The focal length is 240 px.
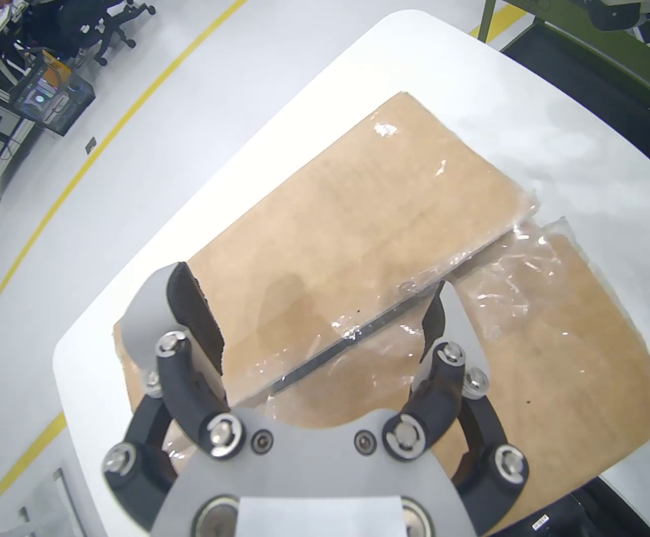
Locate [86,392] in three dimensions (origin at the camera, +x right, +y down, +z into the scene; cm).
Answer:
(-45.3, 23.7, 44.2)

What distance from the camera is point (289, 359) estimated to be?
15.2cm

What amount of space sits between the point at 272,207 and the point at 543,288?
169mm

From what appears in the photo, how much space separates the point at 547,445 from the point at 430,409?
103 mm

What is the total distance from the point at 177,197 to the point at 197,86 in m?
0.744

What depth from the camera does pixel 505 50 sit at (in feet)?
2.508

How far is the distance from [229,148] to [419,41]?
3.746 ft

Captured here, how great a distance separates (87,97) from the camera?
1820mm

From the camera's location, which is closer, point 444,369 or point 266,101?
point 444,369

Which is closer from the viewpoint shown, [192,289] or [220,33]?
[192,289]

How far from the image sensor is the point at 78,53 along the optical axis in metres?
2.037

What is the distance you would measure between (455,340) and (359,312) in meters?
0.062

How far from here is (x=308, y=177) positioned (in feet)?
0.572

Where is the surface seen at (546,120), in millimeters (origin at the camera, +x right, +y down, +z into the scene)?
(281, -185, 271)

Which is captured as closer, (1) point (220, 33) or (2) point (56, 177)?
(1) point (220, 33)

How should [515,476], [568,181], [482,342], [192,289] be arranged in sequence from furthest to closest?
[568,181], [482,342], [192,289], [515,476]

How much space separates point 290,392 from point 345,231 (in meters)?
0.107

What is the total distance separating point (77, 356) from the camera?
466 mm

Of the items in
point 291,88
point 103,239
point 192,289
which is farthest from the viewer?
point 103,239

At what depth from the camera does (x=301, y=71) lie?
47.42 inches

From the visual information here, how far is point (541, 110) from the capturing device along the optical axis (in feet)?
0.901

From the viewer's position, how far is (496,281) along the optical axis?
4.81 inches

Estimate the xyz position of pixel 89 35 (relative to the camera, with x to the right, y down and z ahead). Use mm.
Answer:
(-1964, -2030, 1796)
